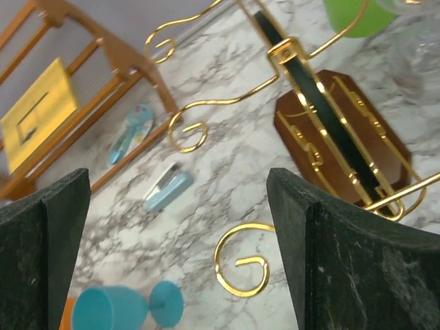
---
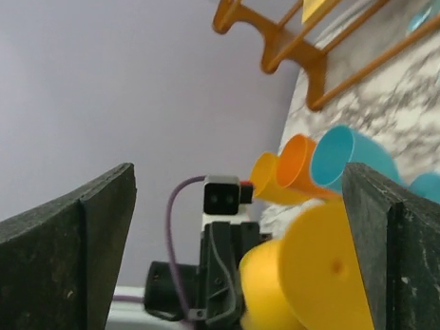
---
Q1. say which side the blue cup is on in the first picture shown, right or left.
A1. left

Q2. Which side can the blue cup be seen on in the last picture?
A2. right

